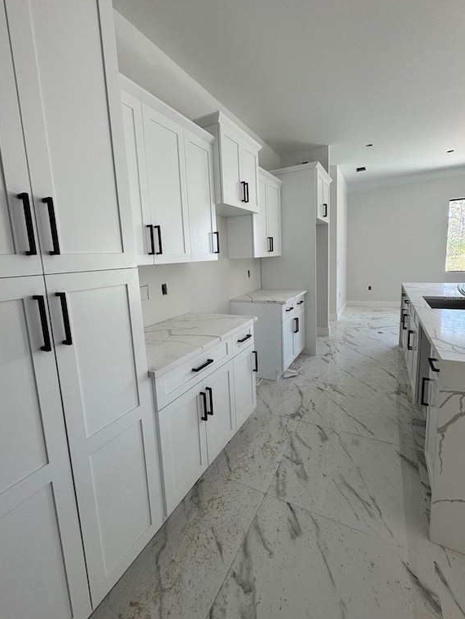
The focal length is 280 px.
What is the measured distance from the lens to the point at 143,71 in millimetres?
1960

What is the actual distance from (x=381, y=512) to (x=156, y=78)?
3.24 meters

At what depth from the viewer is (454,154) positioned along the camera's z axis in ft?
16.9

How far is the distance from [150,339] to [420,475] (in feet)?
6.34

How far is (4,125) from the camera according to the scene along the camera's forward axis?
0.75m

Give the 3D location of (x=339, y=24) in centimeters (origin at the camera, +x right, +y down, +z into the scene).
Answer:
(76, -203, 194)

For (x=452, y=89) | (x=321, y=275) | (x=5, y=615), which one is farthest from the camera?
(x=321, y=275)

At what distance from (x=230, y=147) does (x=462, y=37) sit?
1.98 meters

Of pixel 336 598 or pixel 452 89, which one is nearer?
pixel 336 598

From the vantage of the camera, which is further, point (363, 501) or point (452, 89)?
point (452, 89)

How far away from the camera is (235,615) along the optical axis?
48.0 inches

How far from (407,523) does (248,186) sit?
2644 millimetres

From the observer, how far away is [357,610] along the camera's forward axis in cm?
123

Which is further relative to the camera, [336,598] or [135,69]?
[135,69]

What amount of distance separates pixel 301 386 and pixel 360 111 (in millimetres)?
3215

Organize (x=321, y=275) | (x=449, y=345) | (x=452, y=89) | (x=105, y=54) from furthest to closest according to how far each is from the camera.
(x=321, y=275), (x=452, y=89), (x=449, y=345), (x=105, y=54)

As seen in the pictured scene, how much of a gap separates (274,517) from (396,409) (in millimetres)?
1626

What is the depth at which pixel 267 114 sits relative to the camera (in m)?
3.14

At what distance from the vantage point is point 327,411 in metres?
2.65

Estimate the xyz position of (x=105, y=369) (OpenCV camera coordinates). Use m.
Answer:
(-0.50, 0.23, 1.12)

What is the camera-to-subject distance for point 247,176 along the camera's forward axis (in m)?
2.62

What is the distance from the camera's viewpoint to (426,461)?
6.28ft

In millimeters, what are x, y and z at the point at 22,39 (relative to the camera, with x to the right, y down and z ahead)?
(-623, -801, 782)
